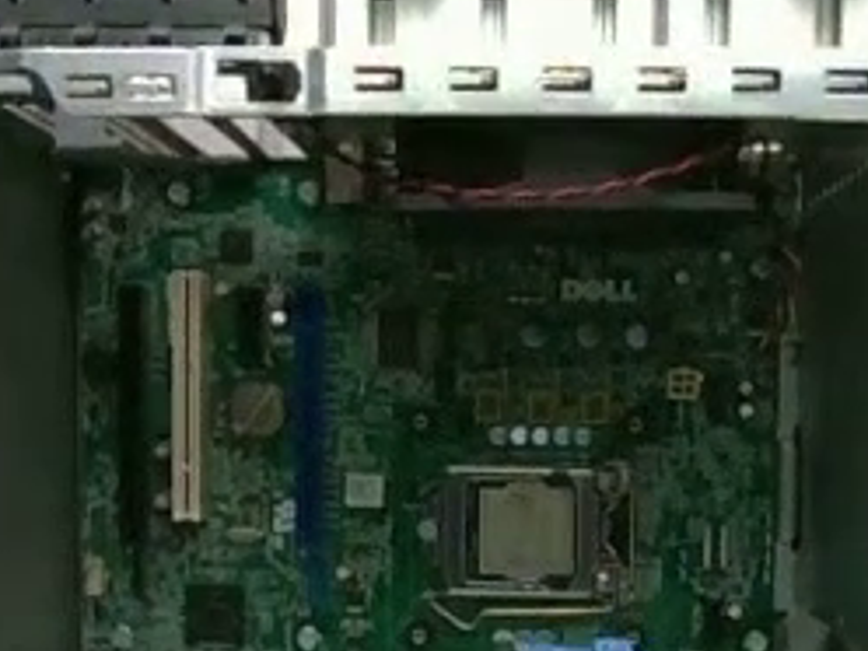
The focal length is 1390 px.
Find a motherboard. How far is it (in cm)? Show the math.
Location: (400, 432)
Edges: (85, 511), (775, 511)
Apparent size = 775 - 85 = 690 px
Physical size ≈ 24.1 cm
Depth = focal length × physical size / apparent size = 1390 × 24.1 / 690 = 48.5 cm
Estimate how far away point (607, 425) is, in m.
0.481
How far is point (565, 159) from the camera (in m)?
0.336
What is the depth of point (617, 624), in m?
0.486
